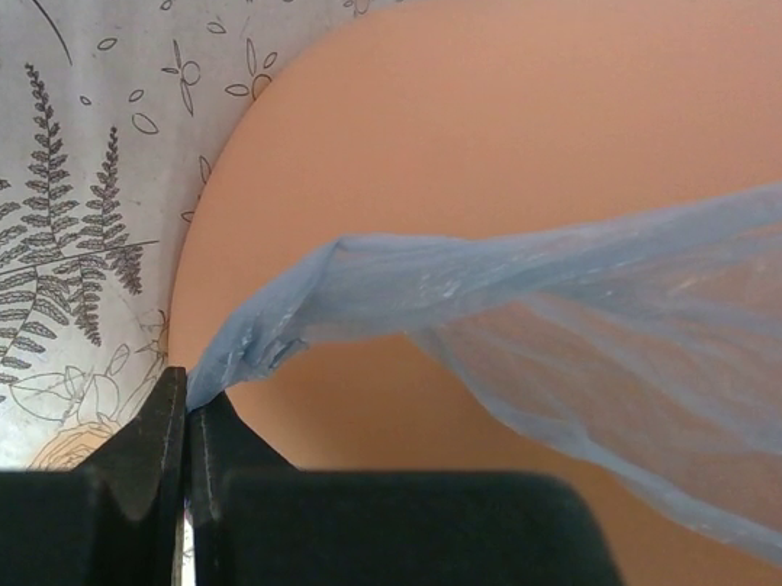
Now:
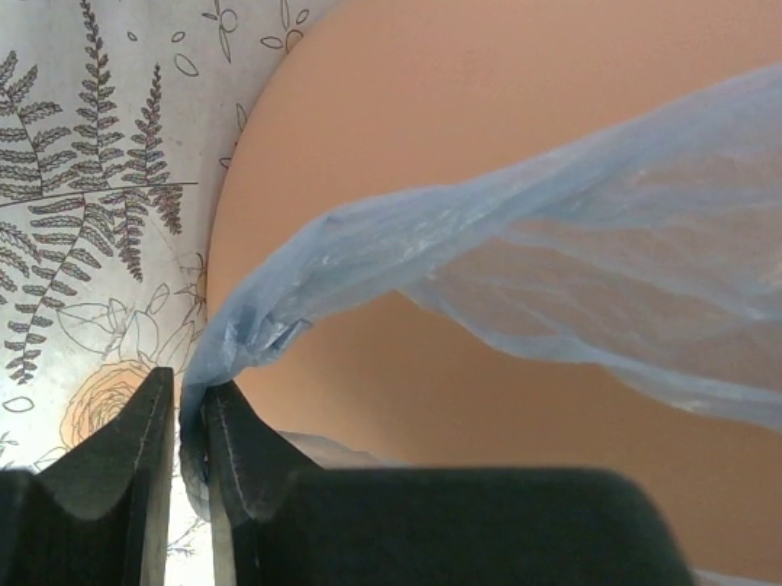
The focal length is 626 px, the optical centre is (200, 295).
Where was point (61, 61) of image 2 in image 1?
[8, 135]
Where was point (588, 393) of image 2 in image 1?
hidden
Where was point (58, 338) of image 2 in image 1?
[12, 412]
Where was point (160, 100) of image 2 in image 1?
[117, 163]
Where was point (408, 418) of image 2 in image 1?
hidden
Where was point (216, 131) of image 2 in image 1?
[178, 186]
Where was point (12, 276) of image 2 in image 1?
out of view
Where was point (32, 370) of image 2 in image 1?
out of view
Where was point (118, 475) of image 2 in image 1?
on the gripper
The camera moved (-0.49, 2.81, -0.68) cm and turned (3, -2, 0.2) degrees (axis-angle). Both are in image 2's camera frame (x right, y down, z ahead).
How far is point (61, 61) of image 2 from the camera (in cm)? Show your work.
Match in image 1: (8, 135)
Lens distortion: small
Corrected for the turn = (8, 135) rotated by (-3, 2, -0.2) degrees = (33, 172)
Shift in y = 172 − 61 = 111 px
Pixels from centre = 172 − 295 = -123 px
Depth = (focal length × move down − pixels from centre × move ahead) / shift = (626 × 2.81 − (-123) × (-0.68)) / 111 = (1759.06 − 83.64) / 111 = 1675.42 / 111 = 15.1 cm
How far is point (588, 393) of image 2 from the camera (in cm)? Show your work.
Match in image 1: hidden, so can't triangulate
Depth by eye ≈ 11.1 cm
